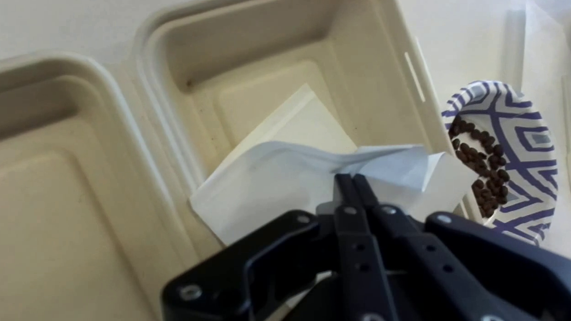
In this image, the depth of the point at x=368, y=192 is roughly 15 cm.
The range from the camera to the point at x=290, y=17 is 20 cm.
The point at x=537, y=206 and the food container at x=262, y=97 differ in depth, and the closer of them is the food container at x=262, y=97.
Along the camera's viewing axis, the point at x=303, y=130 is 23 cm out.
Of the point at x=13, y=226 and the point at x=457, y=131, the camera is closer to the point at x=13, y=226.
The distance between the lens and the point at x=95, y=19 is 18 cm.
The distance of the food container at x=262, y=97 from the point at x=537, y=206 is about 26 cm.
